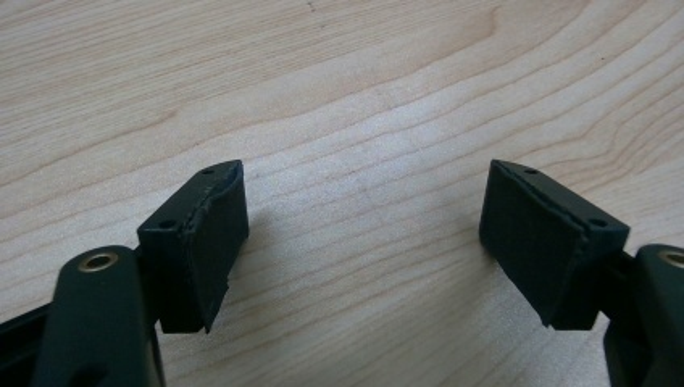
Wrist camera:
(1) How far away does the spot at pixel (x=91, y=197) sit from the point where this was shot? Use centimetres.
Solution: 11 centimetres
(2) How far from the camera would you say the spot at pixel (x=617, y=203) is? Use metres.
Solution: 0.11 metres
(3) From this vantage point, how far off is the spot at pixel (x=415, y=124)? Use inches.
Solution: 5 inches
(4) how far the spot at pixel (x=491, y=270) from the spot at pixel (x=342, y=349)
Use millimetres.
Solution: 47 millimetres
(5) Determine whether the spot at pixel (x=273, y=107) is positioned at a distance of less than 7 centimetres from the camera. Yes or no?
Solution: No
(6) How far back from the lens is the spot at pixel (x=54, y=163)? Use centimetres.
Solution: 11 centimetres
